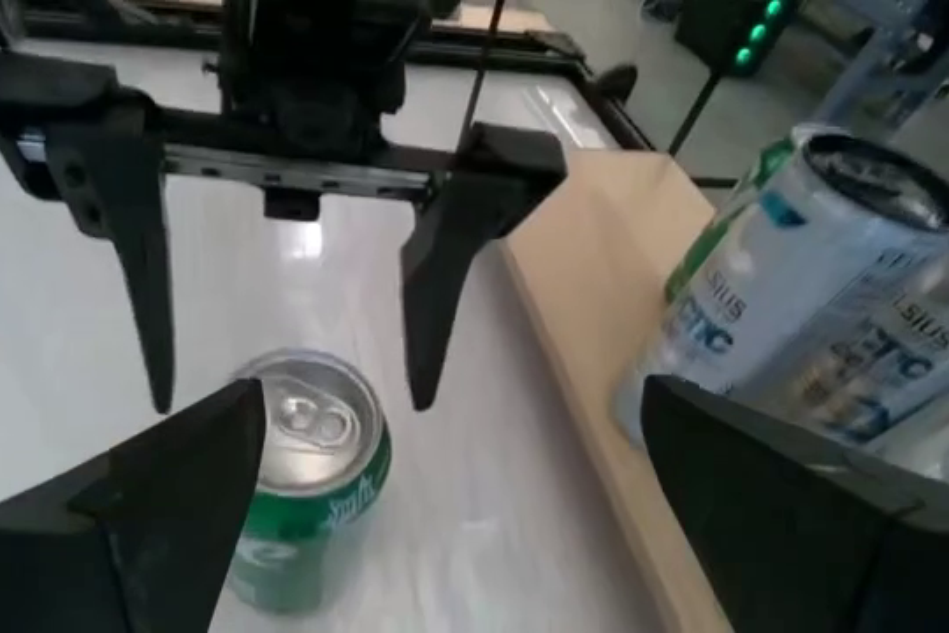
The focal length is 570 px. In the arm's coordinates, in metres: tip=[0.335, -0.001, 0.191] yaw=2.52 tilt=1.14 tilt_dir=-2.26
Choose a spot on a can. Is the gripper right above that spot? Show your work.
Can: pixel (851, 218)
Spot straight below the gripper: below the image
Error right in the image ≈ 0.139 m
Error up in the image ≈ 0.088 m
Image right, in the arm's axes = (cos(yaw), sin(yaw)) = (cos(2.52), sin(2.52)) = (-0.813, 0.582)
Image up, in the arm's axes = (-sin(yaw), cos(yaw)) = (-0.582, -0.813)
Move = error right × image right + error up × image up = 0.139 × (-0.813, 0.582) + 0.088 × (-0.582, -0.813) = (-0.164, 0.009) m
Goal = tip + move = (0.335, -0.001) + (-0.164, 0.009) = (0.171, 0.008) m
Distance to move = √((-0.164)² + 0.009²) = 0.164 m
Lined up (within 0.02 m)? 0.164 ≥ 0.02, so no
